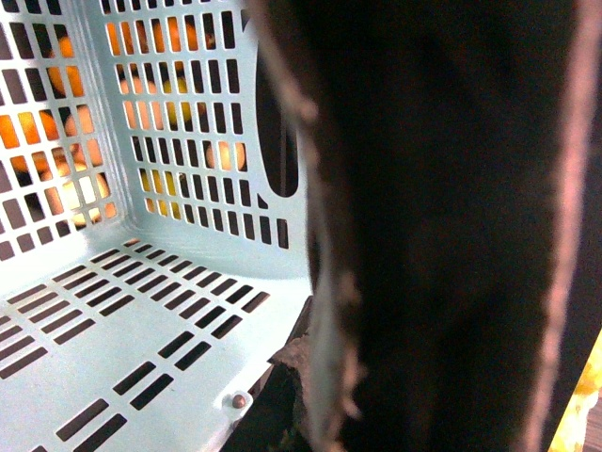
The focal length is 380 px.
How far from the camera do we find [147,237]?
0.323 m

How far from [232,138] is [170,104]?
61mm

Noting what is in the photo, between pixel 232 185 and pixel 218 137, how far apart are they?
36mm

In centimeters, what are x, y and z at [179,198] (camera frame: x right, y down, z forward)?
(-9.8, -2.7, 30.4)

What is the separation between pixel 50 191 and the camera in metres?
0.272

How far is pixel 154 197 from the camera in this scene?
1.029ft

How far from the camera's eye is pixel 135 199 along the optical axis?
32.4 centimetres

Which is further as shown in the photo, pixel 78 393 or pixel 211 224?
pixel 211 224

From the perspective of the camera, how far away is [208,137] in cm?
26.7

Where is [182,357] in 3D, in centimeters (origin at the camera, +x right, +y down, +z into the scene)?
(-7.1, 7.6, 22.4)

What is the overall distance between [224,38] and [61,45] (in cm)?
12.1

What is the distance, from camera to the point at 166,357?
22.4cm

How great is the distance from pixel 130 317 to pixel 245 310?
0.078 m

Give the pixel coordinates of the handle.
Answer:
(277, 151)

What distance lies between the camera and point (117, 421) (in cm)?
18.8

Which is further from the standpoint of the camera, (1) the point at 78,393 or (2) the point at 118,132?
(2) the point at 118,132

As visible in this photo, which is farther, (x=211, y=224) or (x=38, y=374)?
(x=211, y=224)

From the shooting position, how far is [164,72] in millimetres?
262
